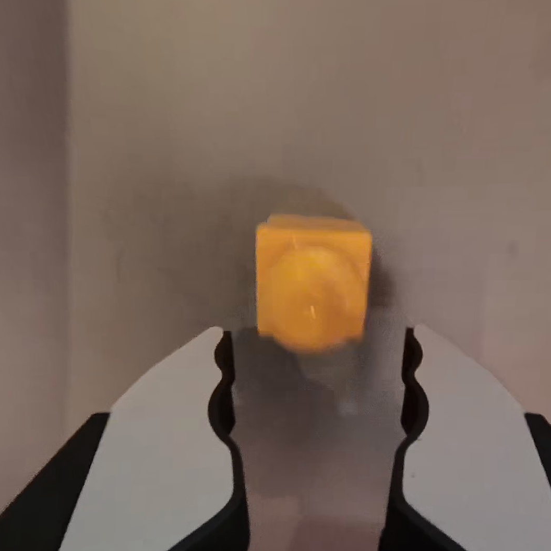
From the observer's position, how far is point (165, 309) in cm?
16.6

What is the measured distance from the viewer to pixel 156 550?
0.193 feet

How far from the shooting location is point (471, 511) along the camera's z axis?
0.060 metres

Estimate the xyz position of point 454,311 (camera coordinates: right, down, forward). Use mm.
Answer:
(69, 15, 155)

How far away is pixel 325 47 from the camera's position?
143 millimetres

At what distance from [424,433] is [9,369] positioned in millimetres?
168

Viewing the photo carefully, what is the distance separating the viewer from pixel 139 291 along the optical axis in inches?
6.49

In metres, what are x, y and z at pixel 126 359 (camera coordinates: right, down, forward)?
(-0.058, 0.036, 0.171)

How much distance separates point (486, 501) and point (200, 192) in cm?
12.9

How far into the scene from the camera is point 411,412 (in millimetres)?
93

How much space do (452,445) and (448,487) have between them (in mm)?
11

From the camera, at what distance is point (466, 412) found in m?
0.083

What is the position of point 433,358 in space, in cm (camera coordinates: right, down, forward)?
(4.1, 2.2, 10.3)

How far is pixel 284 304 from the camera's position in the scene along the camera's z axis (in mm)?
101

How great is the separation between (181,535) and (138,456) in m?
0.021

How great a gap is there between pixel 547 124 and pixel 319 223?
3.21 inches

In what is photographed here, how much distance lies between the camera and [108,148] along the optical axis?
0.156m
